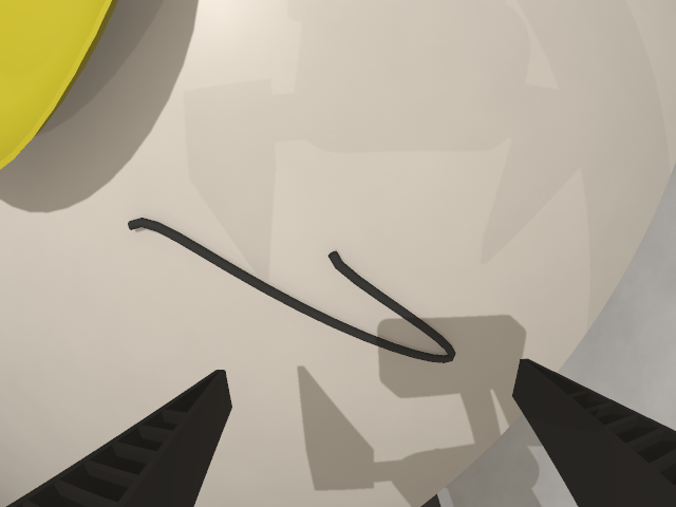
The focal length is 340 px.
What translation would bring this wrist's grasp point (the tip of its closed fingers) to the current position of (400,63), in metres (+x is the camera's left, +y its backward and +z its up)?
(-0.014, -0.026, 0.123)

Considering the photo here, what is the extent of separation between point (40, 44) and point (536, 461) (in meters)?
0.513

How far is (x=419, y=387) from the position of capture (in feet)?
0.607

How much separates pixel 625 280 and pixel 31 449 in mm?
635

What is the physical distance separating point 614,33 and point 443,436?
27.9cm

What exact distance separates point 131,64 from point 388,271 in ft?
0.504

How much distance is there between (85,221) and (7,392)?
0.678ft

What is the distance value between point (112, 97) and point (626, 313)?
17.18 inches

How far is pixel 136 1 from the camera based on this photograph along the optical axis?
0.106m

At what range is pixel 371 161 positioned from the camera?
0.140 meters

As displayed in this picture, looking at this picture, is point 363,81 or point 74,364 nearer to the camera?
point 363,81

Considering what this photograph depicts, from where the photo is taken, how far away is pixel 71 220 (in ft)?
0.450

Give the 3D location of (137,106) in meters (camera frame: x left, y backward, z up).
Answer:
(0.089, -0.123, 0.065)

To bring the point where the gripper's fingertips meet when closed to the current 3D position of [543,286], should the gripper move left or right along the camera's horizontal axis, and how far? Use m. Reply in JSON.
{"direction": "right", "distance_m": 0.104}

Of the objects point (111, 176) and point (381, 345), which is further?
point (381, 345)

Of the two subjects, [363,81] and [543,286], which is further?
[543,286]

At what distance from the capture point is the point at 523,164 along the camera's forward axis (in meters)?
0.145

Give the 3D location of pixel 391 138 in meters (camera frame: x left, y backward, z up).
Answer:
(-0.023, -0.138, 0.048)

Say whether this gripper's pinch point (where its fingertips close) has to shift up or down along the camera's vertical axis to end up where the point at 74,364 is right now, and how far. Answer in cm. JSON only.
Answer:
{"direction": "down", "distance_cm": 2.9}

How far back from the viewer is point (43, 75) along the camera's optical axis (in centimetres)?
10.7

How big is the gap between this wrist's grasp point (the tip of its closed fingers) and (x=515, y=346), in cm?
12.5

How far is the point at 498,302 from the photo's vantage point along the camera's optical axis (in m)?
0.169

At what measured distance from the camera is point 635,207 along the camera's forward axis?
0.515 ft

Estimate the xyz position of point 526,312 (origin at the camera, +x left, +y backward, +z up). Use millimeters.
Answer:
(-108, -174, -34)

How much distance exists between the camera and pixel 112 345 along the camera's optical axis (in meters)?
0.163
